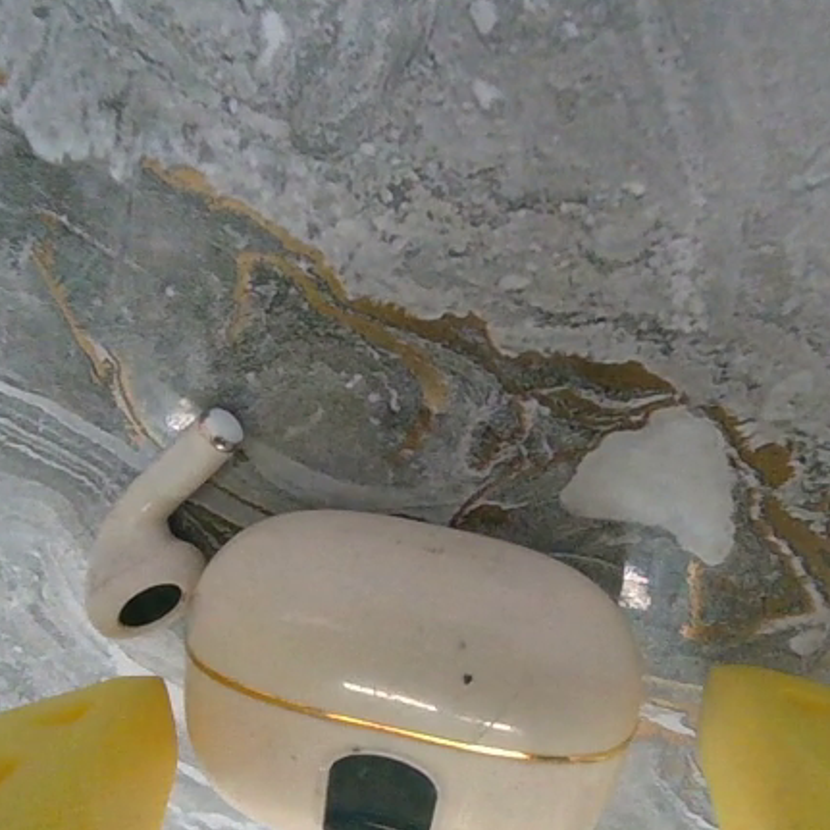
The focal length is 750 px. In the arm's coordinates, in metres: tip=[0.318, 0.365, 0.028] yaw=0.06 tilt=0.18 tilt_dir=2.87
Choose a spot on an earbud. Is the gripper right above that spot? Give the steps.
Earbud: at (145, 570)
Spot straight below the gripper: (436, 707)
Offset right in the image ≈ -0.034 m
Offset up in the image ≈ 0.019 m
Image right, in the arm's axes = (cos(yaw), sin(yaw)) = (cos(0.06), sin(0.06)) = (0.998, 0.060)
Image up, in the arm's axes = (-sin(yaw), cos(yaw)) = (-0.060, 0.998)
Move = offset right × image right + offset up × image up = -0.034 × (0.998, 0.060) + 0.019 × (-0.060, 0.998) = (-0.035, 0.017) m
Target = tip + move = (0.318, 0.365) + (-0.035, 0.017) = (0.283, 0.382) m
Distance to move = √((-0.035)² + 0.017²) = 0.039 m
Lined up (within 0.02 m)? 0.039 ≥ 0.02, so no
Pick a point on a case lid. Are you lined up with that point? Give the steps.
Case lid: at (436, 632)
Spot straight below the gripper: (436, 707)
Offset right in the image ≈ 0.002 m
Offset up in the image ≈ 0.019 m
Image right, in the arm's axes = (cos(yaw), sin(yaw)) = (cos(0.06), sin(0.06)) = (0.998, 0.060)
Image up, in the arm's axes = (-sin(yaw), cos(yaw)) = (-0.060, 0.998)
Move = offset right × image right + offset up × image up = 0.002 × (0.998, 0.060) + 0.019 × (-0.060, 0.998) = (0.001, 0.019) m
Target = tip + move = (0.318, 0.365) + (0.001, 0.019) = (0.319, 0.384) m
Distance to move = √(0.001² + 0.019²) = 0.019 m
Lined up (within 0.02 m)? 0.019 < 0.02, so yes
